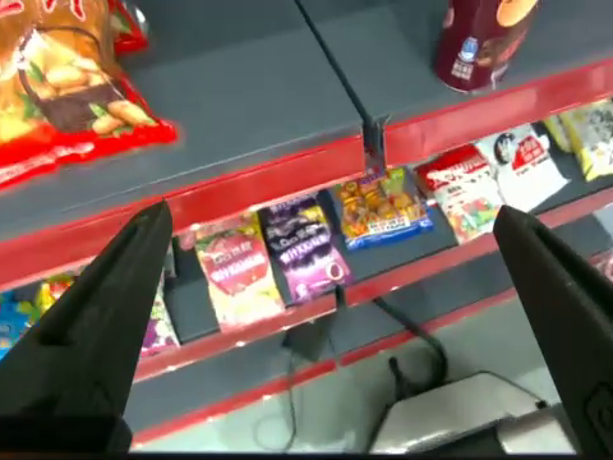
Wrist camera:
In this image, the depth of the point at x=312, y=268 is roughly 72 cm.
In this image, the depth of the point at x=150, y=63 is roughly 40 cm.
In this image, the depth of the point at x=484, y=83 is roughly 36 cm.
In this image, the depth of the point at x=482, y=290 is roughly 114 cm.
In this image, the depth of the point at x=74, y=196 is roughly 33 cm.
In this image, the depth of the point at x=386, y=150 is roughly 37 cm.
